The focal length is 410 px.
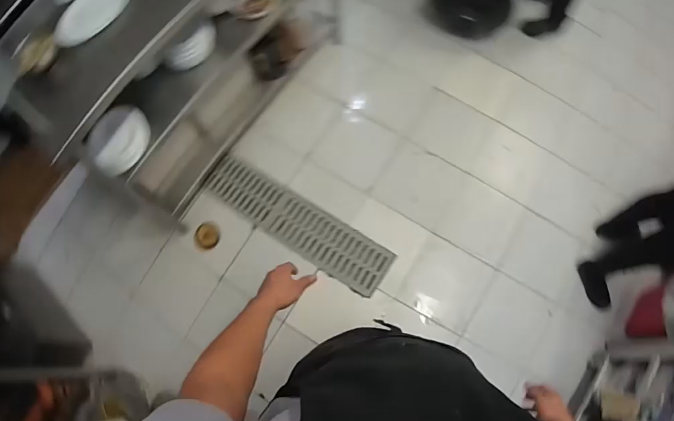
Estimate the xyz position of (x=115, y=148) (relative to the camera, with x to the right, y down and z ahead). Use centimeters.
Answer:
(-63.4, -16.6, 104.0)

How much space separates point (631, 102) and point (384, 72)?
4.122 feet

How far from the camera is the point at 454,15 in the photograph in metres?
1.60

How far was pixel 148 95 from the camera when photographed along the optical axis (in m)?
1.24

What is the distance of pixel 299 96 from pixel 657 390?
5.479 feet

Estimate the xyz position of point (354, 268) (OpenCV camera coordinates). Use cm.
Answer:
(6.5, 21.4, 151.9)

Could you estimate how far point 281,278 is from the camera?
0.73 m

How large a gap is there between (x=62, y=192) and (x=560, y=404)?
75.74 inches

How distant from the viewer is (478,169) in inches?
63.39

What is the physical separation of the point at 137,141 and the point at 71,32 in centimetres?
38.3

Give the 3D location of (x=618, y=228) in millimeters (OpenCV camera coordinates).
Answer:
(1122, 84, 1374)

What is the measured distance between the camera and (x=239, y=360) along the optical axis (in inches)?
18.15

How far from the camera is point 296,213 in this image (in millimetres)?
1605

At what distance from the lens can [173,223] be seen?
58.74 inches

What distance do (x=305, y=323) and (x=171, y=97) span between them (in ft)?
2.94

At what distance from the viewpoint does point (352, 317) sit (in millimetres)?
1445

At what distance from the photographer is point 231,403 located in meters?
0.40
